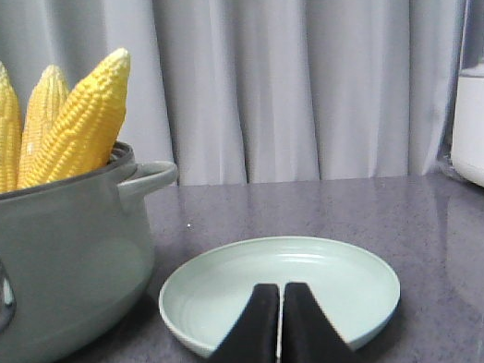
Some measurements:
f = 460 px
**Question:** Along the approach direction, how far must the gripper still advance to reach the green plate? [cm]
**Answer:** 25

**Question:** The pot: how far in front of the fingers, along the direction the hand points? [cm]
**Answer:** 18

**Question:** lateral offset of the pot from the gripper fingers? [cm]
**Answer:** 14 to the left

